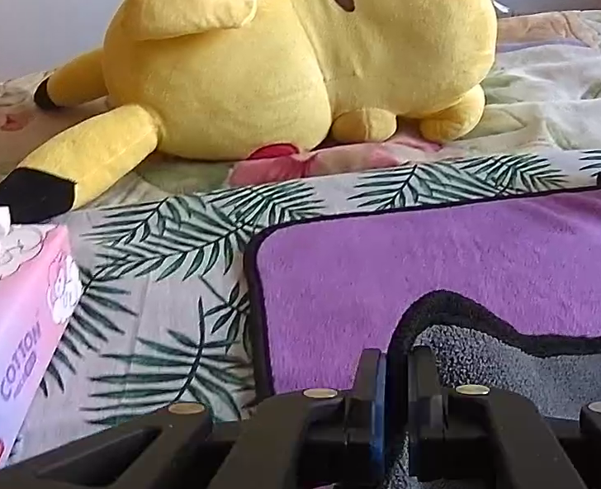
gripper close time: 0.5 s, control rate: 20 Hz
### Which one's nearer, the big yellow plush toy at (x=295, y=44) or the purple towel at (x=462, y=260)?
the purple towel

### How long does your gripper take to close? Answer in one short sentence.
My gripper takes 0.5 s to close.

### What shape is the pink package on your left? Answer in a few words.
A rectangular box

### depth of the spot at pixel (x=0, y=212)
[cm]
roughly 30.8 centimetres

### From where this photo was taken, how far away is the spot at pixel (x=360, y=68)? [cm]
roughly 52.9 centimetres

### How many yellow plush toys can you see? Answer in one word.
One

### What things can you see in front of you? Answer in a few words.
Plush toy, cloths, tissue box, patterned sheet

